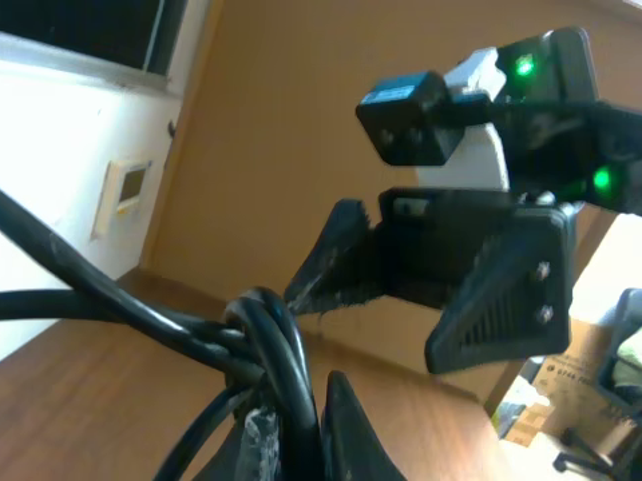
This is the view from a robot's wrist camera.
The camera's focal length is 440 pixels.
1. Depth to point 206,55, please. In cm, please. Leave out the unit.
84.1
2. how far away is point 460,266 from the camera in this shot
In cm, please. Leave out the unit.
23.7
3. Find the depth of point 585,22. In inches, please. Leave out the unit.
30.0
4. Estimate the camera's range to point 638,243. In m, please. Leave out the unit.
2.476
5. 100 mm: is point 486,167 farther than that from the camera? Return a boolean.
true
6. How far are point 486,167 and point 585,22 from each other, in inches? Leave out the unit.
28.9
